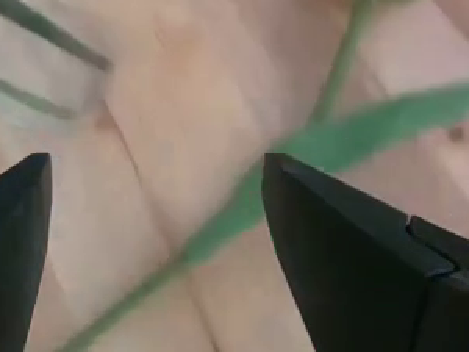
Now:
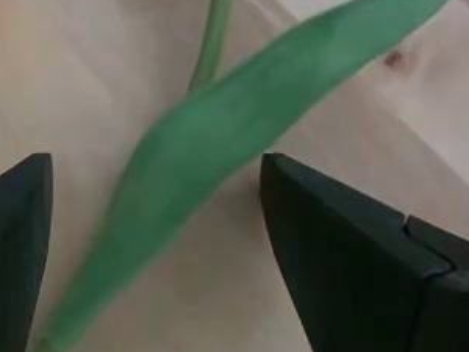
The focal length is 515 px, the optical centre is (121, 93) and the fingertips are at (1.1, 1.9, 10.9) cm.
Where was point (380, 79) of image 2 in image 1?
[443, 146]
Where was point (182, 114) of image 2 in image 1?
[299, 139]
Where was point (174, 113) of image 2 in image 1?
[291, 138]
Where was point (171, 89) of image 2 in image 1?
[294, 122]
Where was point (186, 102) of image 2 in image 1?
[301, 133]
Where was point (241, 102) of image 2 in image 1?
[338, 139]
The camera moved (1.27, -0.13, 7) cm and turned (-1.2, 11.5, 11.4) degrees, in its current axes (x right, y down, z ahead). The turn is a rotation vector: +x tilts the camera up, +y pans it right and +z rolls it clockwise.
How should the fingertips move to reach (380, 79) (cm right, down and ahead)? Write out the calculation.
Same point in image 1: (443, 146)
Lens distortion: small
Without the rotation = (443, 146) rotated by (1.2, -11.5, -11.4) degrees = (317, 82)
Parallax in x = 317 - 380 = -63 px
Pixels from centre = 317 - 121 = 196 px
Depth = (focal length * move right - pixels from centre * move ahead) / parallax = (515 * 1.27 - 196 * 7) / (-63) = (654.05 - 1372) / (-63) = -717.95 / (-63) = 11.4 cm
Right of the camera = (x - centre x) * depth / focal length = (380 - 121) * 11.4 / 515 = 5.7 cm
Down from the camera = (y - centre y) * depth / focal length = (79 - 93) * 11.4 / 515 = -0.3 cm
From the fingertips = (right, down, depth) - fingertips = (5.7, -0.3, 11.4) - (1.1, 1.9, 10.9) = (4.6, -2.2, 0.5) cm
If I closed now, would that point be between the fingertips? no
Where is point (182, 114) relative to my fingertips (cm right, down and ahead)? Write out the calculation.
Same point in image 1: (299, 139)
Lens distortion: small, but there's too little parallax to triangulate reliably
Depth by eye ≈ 10.7 cm
Right of the camera = (x - centre x) * depth / focal length = (182 - 121) * 10.7 / 515 = 1.3 cm
Down from the camera = (y - centre y) * depth / focal length = (114 - 93) * 10.7 / 515 = 0.4 cm
From the fingertips = (right, down, depth) - fingertips = (1.3, 0.4, 10.7) - (1.1, 1.9, 10.9) = (0.2, -1.5, -0.2) cm
If I closed now, would that point be between the fingertips? maybe
